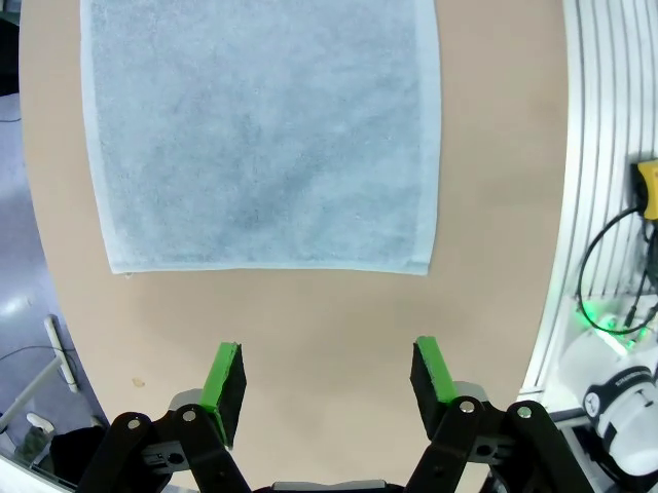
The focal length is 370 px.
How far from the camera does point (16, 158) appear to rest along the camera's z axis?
50.04 inches

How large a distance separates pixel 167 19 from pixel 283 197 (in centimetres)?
21.1

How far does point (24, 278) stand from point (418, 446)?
2.04m

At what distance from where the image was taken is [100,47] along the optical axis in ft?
0.95

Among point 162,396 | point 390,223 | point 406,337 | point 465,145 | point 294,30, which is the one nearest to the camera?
point 294,30

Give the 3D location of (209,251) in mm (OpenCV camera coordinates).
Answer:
(-119, -3, 362)

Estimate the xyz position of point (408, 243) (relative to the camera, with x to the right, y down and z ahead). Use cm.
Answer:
(7.6, -0.9, 34.3)

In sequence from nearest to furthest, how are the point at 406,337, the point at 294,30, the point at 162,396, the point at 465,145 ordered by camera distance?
the point at 294,30
the point at 465,145
the point at 406,337
the point at 162,396

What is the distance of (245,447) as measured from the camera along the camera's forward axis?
471mm

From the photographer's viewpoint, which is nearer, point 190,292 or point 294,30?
point 294,30

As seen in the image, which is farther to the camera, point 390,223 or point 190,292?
point 190,292

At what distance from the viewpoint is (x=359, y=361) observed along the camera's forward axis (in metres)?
0.40

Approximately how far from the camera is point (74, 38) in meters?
0.28

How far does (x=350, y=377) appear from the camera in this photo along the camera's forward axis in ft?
1.33

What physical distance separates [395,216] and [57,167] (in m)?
0.38

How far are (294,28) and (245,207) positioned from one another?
171 millimetres

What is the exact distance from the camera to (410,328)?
37.6cm

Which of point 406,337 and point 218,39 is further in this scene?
point 406,337

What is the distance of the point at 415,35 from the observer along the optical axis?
274 millimetres

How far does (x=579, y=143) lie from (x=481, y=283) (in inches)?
10.75

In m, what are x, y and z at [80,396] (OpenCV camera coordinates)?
(-1.436, 0.833, 1.724)

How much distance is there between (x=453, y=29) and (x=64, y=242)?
478 mm

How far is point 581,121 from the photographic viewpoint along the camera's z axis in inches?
15.93
